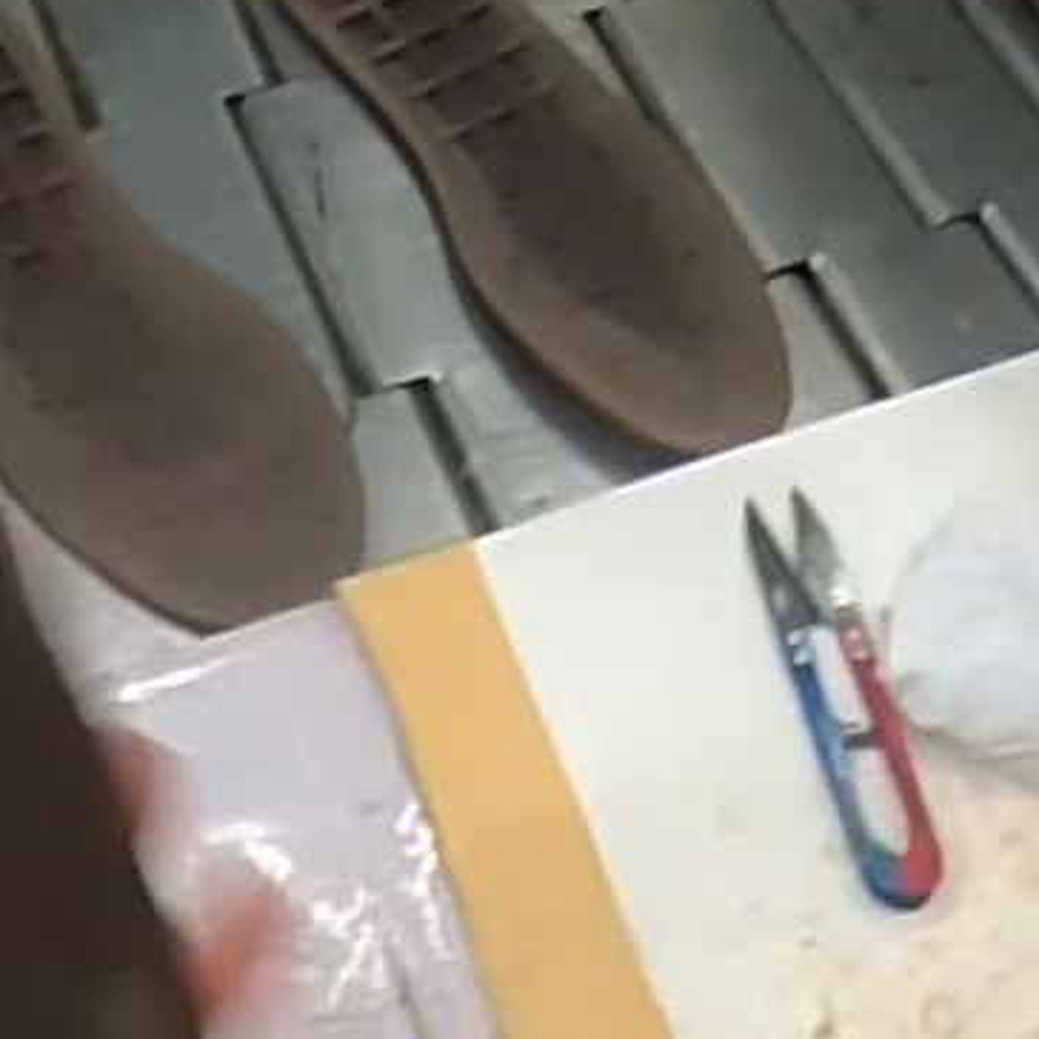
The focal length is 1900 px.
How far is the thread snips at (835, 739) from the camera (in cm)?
44.0
